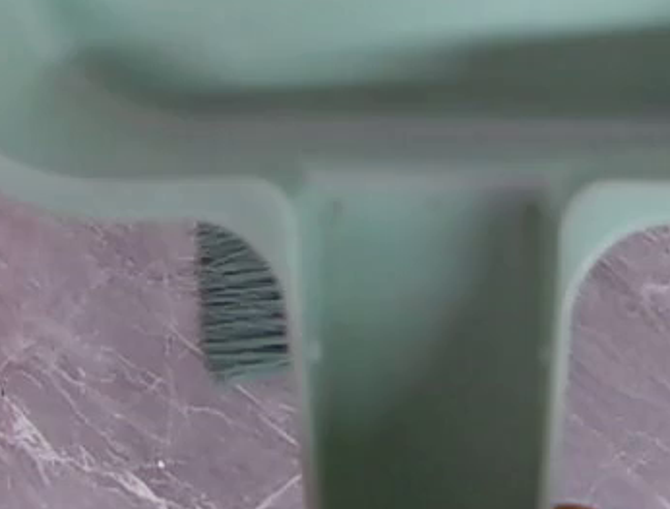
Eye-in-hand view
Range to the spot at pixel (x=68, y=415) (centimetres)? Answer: 35.1 cm
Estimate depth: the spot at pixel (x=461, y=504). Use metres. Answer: 0.075 m
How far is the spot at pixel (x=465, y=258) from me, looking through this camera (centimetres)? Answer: 6.9 cm
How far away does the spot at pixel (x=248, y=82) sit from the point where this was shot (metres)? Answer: 0.103 m
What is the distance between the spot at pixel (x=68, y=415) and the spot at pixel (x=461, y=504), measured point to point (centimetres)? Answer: 31.1 cm
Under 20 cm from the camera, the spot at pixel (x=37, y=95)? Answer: yep
